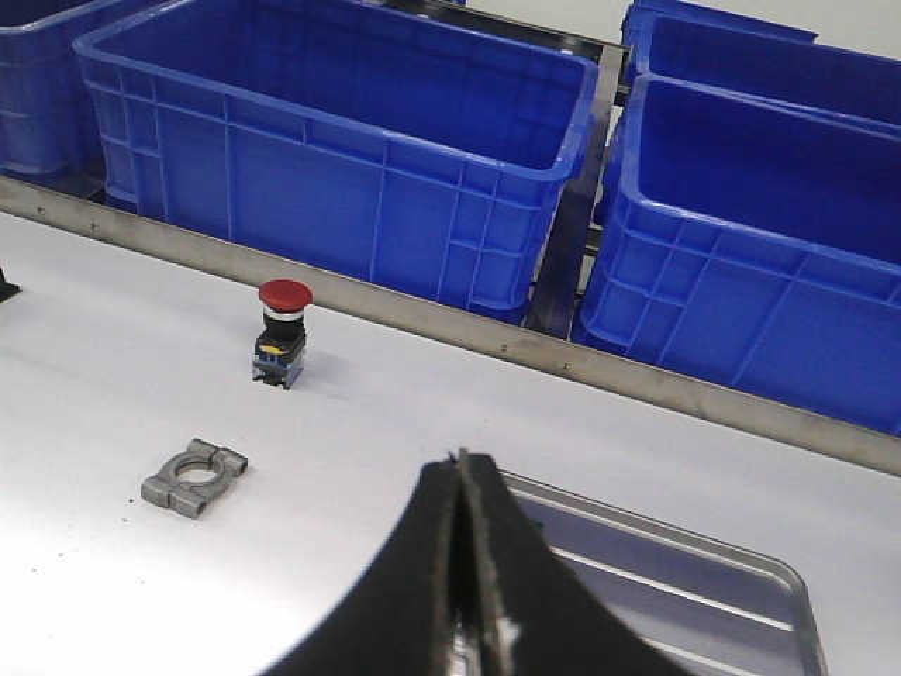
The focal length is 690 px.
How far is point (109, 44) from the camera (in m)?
0.608
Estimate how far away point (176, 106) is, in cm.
58.1
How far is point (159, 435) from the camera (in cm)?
46.7
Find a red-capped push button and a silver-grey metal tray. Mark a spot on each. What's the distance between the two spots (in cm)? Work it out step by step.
Red-capped push button: at (283, 295), depth ~ 50.8 cm
Silver-grey metal tray: at (714, 604), depth ~ 43.3 cm
Offset in the image plane ~ 34.5 cm
Depth offset = 50.8 - 43.3 = 7.5 cm
Straight-line distance = sqrt(offset in the image plane**2 + depth offset**2) = sqrt(34.5**2 + 7.5**2) = 35.3 cm
